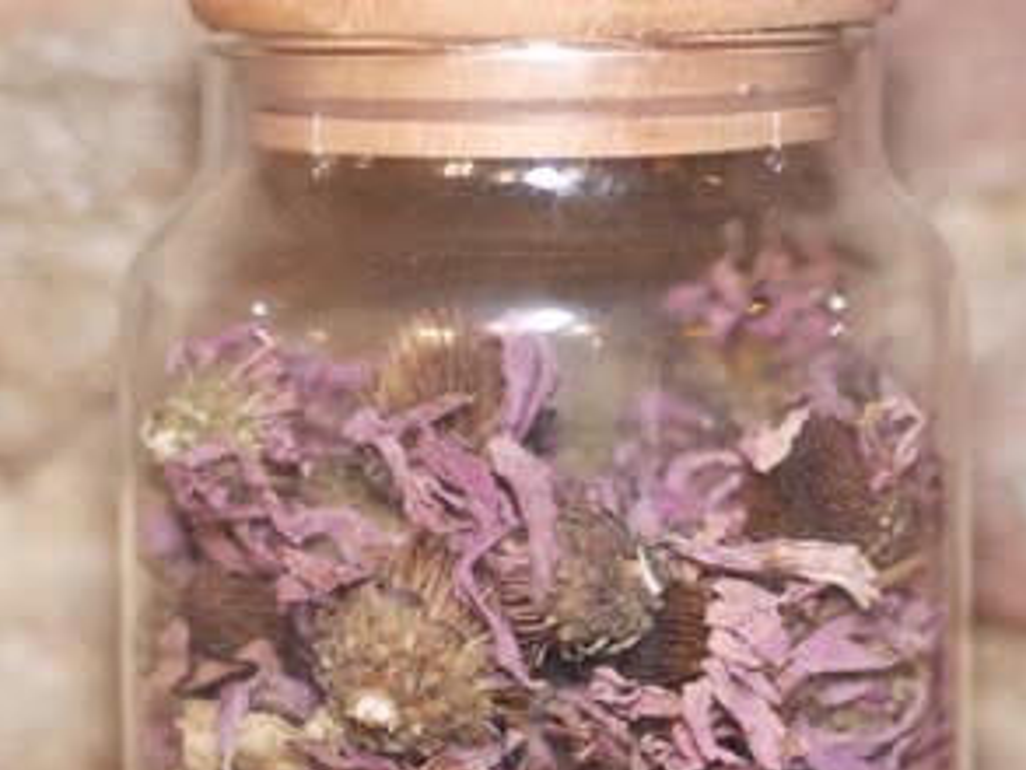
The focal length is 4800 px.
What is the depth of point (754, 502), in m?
0.579
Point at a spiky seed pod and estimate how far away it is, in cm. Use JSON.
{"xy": [411, 663], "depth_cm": 56.2}
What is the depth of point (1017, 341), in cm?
69.0
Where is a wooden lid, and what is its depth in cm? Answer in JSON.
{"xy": [551, 96], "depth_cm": 57.4}
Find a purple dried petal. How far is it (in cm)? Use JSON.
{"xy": [530, 505], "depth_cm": 56.6}
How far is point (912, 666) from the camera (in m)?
0.598
